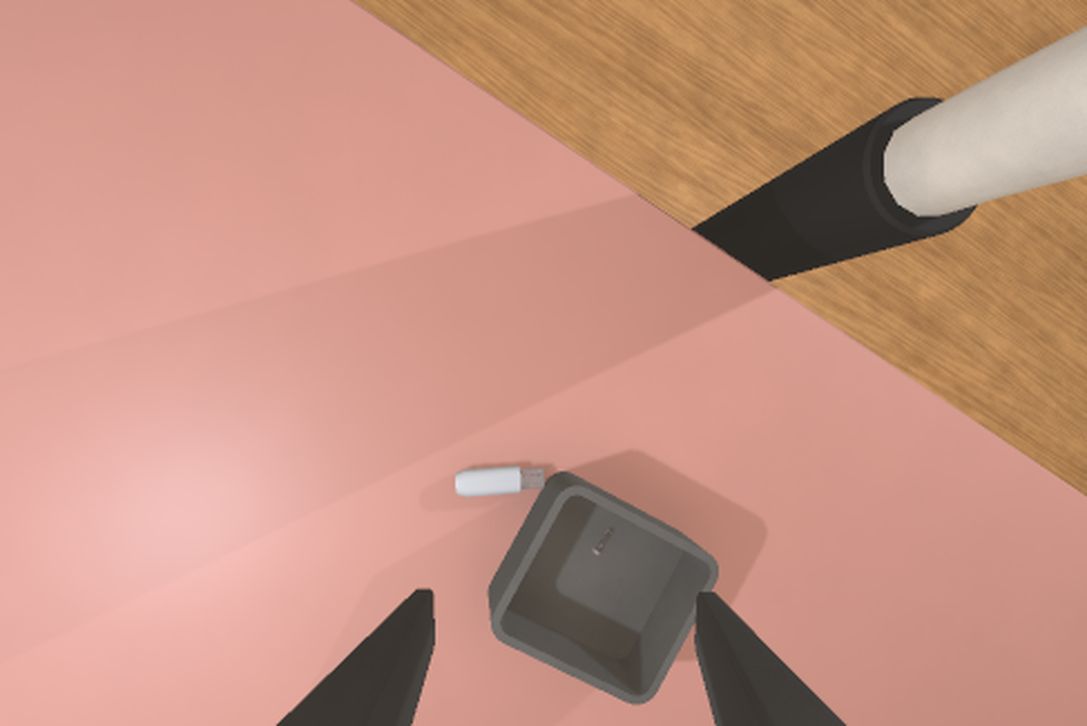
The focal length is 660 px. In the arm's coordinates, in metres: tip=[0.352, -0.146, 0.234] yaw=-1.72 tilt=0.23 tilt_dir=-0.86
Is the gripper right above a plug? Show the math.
Plug: at (498, 481)
Where the gripper would land: (504, 462)
Gap right in the image ≈ -0.004 m
Gap up in the image ≈ -0.009 m
Image right, in the arm's axes = (cos(yaw), sin(yaw)) = (cos(-1.72), sin(-1.72)) = (-0.149, -0.989)
Image up, in the arm's axes = (-sin(yaw), cos(yaw)) = (0.989, -0.149)
Move = gap right × image right + gap up × image up = -0.004 × (-0.149, -0.989) + (-0.009) × (0.989, -0.149) = (-0.008, 0.005) m
Goal = tip + move = (0.352, -0.146) + (-0.008, 0.005) = (0.344, -0.141) m
Distance to move = √((-0.008)² + 0.005²) = 0.009 m
Lined up (within 0.02 m)? 0.009 < 0.02, so yes
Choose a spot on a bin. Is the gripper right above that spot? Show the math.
Bin: at (603, 595)
Where the gripper would land: (504, 462)
Gap right in the image ≈ 0.066 m
Gap up in the image ≈ -0.086 m
Image right, in the arm's axes = (cos(yaw), sin(yaw)) = (cos(-1.72), sin(-1.72)) = (-0.149, -0.989)
Image up, in the arm's axes = (-sin(yaw), cos(yaw)) = (0.989, -0.149)
Move = gap right × image right + gap up × image up = 0.066 × (-0.149, -0.989) + (-0.086) × (0.989, -0.149) = (-0.095, -0.052) m
Goal = tip + move = (0.352, -0.146) + (-0.095, -0.052) = (0.257, -0.198) m
Distance to move = √((-0.095)² + (-0.052)²) = 0.108 m
Lined up (within 0.02 m)? 0.108 ≥ 0.02, so no
